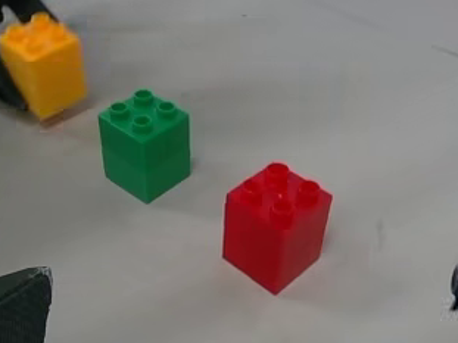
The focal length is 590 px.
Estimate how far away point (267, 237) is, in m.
0.22
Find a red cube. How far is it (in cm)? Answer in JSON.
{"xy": [277, 223], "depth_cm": 21.2}
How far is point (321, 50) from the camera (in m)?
0.38
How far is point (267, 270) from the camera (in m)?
0.23
